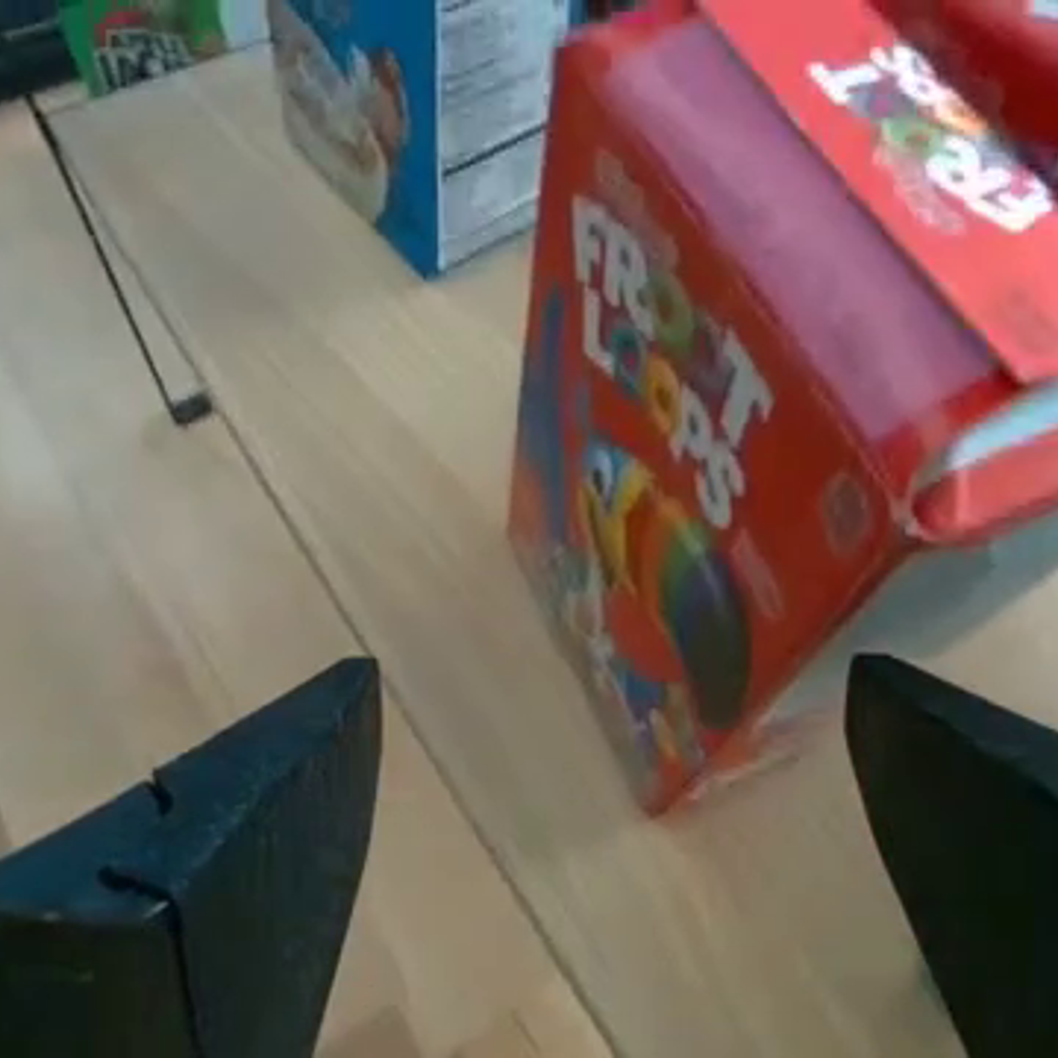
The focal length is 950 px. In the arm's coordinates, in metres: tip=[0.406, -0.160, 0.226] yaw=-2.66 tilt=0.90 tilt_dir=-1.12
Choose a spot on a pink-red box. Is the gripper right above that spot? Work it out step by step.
Pink-red box: at (733, 442)
Spot straight below the gripper: (570, 858)
Error right in the image ≈ 0.012 m
Error up in the image ≈ 0.024 m
Image right, in the arm's axes = (cos(yaw), sin(yaw)) = (cos(-2.66), sin(-2.66)) = (-0.886, -0.463)
Image up, in the arm's axes = (-sin(yaw), cos(yaw)) = (0.463, -0.886)
Move = error right × image right + error up × image up = 0.012 × (-0.886, -0.463) + 0.024 × (0.463, -0.886) = (0.000, -0.027) m
Target = tip + move = (0.406, -0.160) + (0.000, -0.027) = (0.406, -0.187) m
Length of the move = √(0.000² + (-0.027)²) = 0.027 m
Lined up (within 0.02 m)? 0.027 ≥ 0.02, so no
